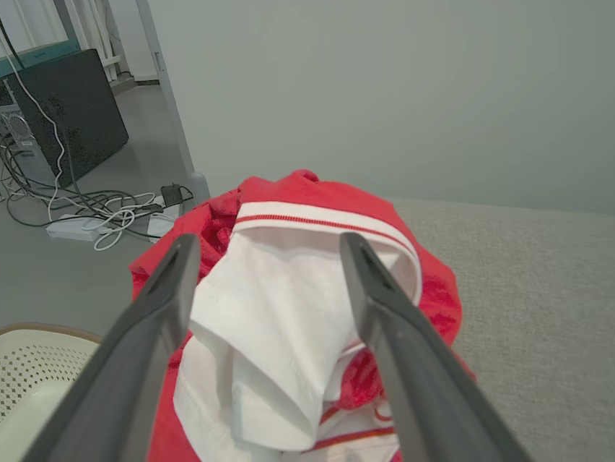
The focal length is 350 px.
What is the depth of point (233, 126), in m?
0.718
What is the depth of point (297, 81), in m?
0.623
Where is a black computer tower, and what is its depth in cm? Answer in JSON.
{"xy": [64, 81], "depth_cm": 119.2}
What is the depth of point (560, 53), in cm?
47.5
